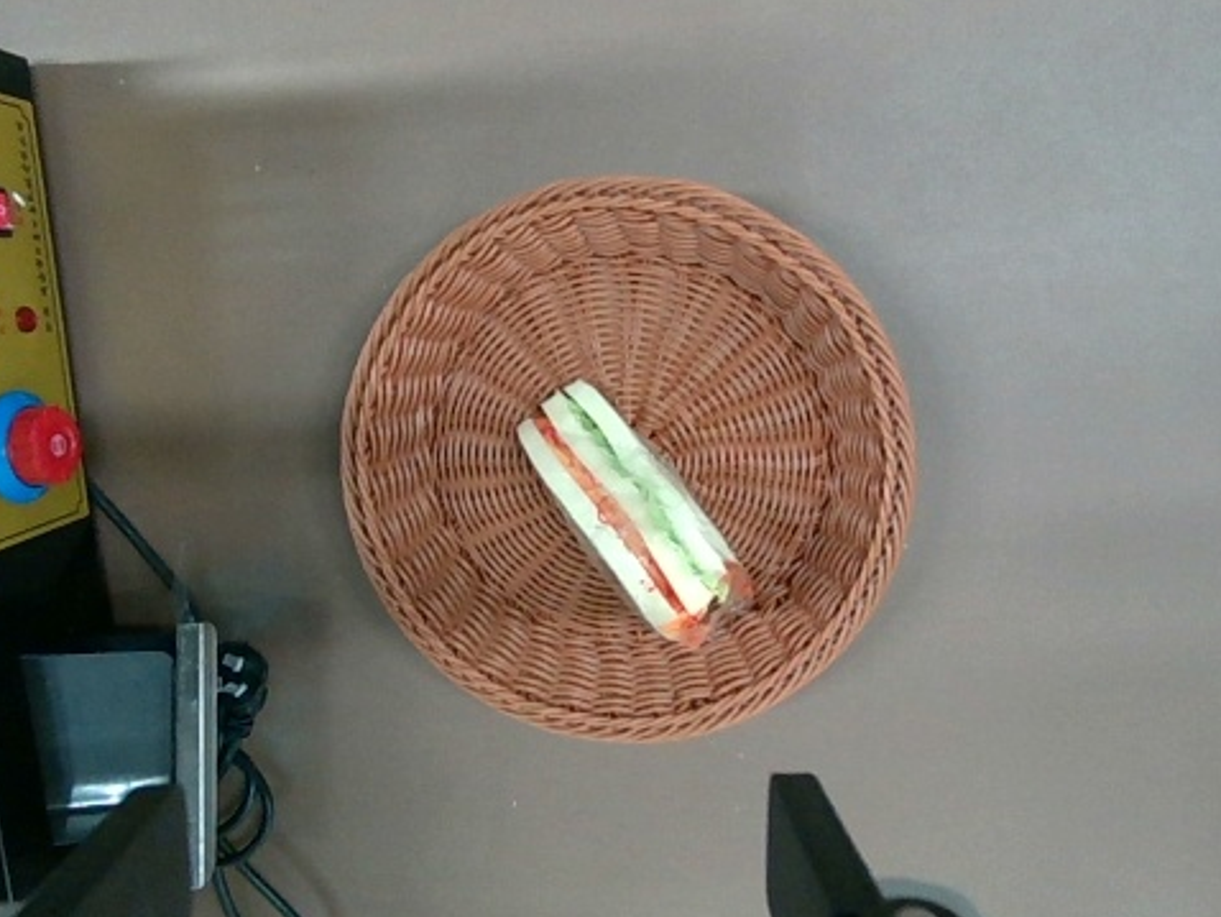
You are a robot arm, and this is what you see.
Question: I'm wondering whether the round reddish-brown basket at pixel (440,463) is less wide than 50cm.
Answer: yes

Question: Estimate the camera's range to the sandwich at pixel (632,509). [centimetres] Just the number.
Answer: 46.7

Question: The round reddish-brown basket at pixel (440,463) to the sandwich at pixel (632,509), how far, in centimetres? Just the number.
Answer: 13.9

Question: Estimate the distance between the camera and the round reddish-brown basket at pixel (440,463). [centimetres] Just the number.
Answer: 55.4

